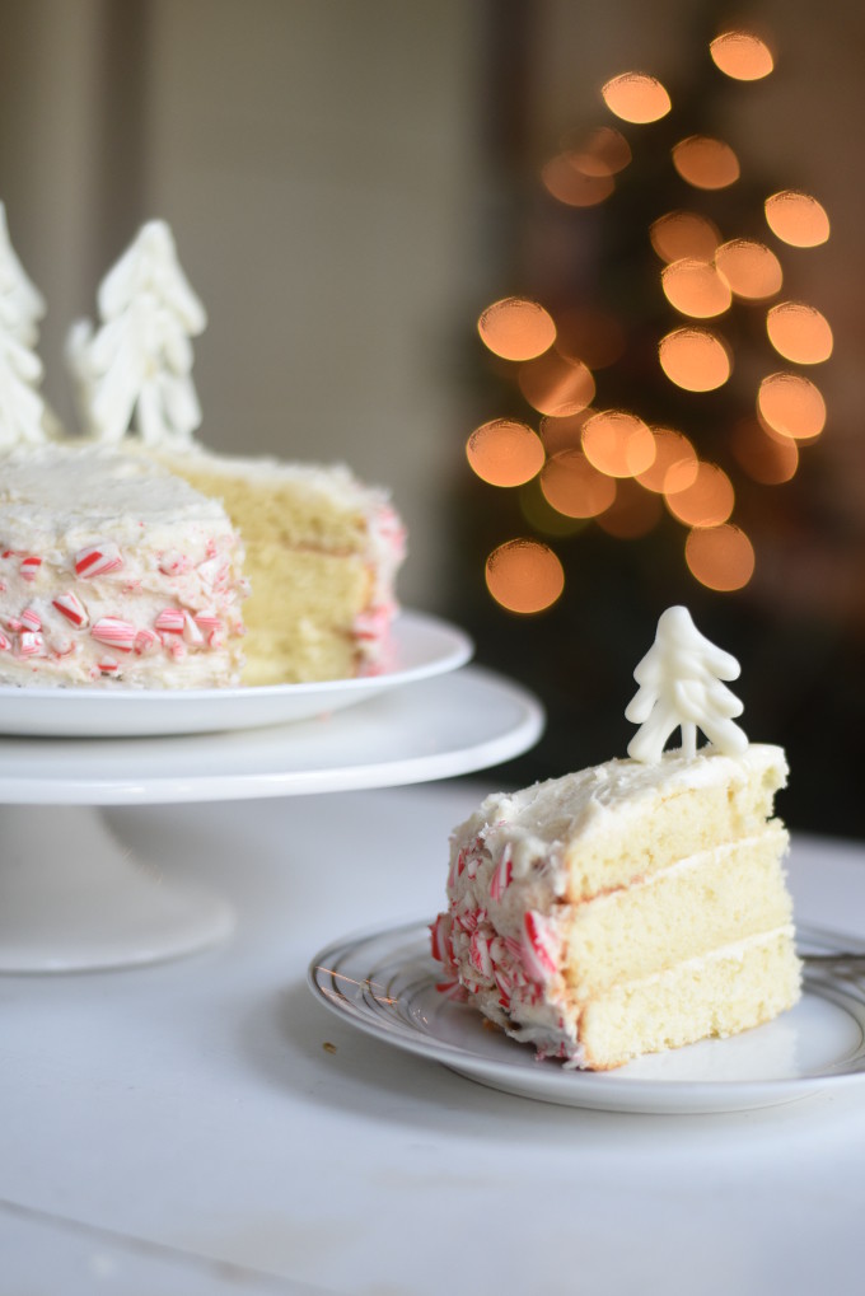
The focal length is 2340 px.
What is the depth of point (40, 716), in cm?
69.2
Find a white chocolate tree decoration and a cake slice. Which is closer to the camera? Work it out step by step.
White chocolate tree decoration: at (139, 345), depth: about 90.3 cm
Cake slice: at (626, 906), depth: about 61.5 cm
Comparison: 61.5 < 90.3
Answer: cake slice
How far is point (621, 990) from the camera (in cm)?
61.3
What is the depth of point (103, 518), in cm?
73.2
